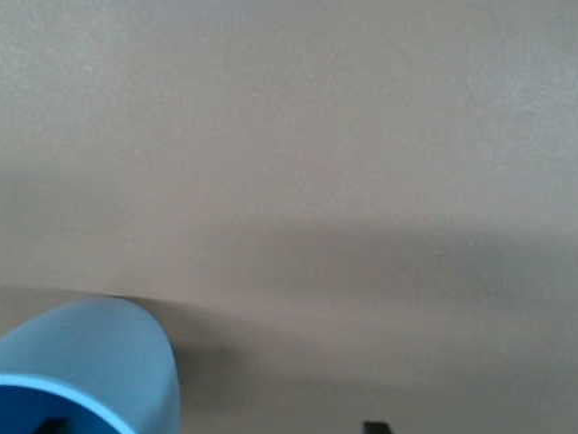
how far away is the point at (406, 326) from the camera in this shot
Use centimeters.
23.0 cm.
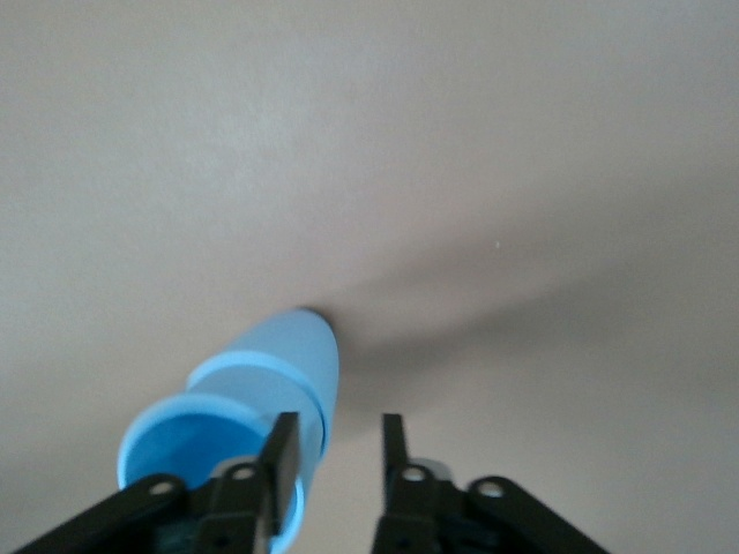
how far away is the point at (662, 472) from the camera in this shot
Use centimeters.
34.4 cm.
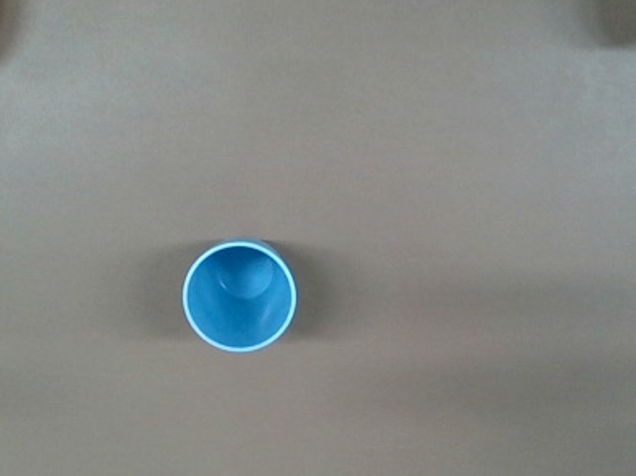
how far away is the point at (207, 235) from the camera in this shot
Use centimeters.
53.3 cm.
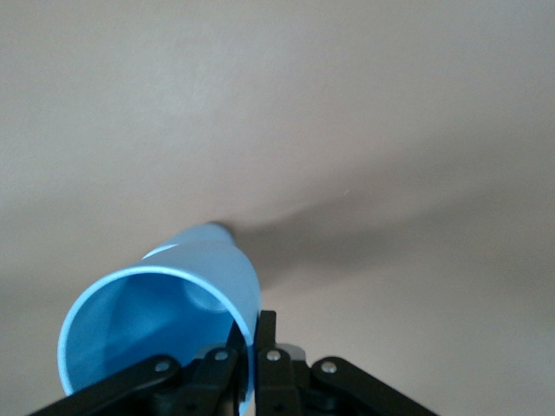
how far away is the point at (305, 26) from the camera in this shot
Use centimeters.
30.8 cm.
